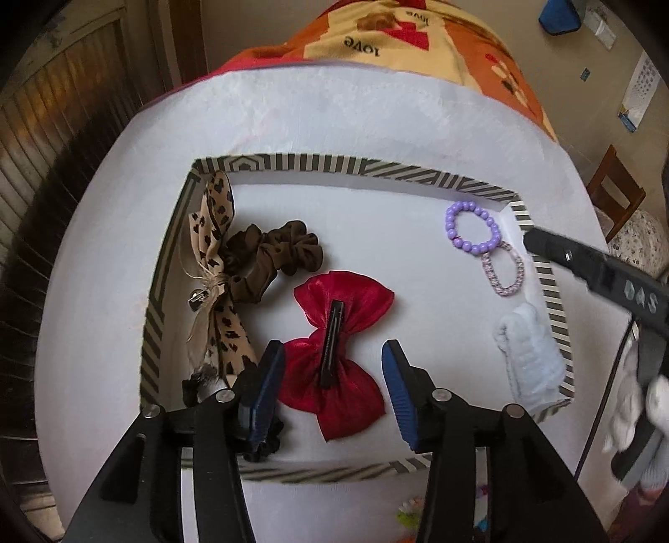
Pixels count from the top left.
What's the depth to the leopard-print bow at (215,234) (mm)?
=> Along the camera's viewing axis, the leopard-print bow at (215,234) is 152 mm out.
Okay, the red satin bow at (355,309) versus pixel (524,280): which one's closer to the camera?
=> Checking the red satin bow at (355,309) against pixel (524,280), the one with less depth is the red satin bow at (355,309).
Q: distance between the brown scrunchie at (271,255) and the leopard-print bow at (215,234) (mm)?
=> The 3D distance between the brown scrunchie at (271,255) and the leopard-print bow at (215,234) comes to 40 mm.
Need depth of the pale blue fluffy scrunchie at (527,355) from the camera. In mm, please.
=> Along the camera's viewing axis, the pale blue fluffy scrunchie at (527,355) is 153 mm out.
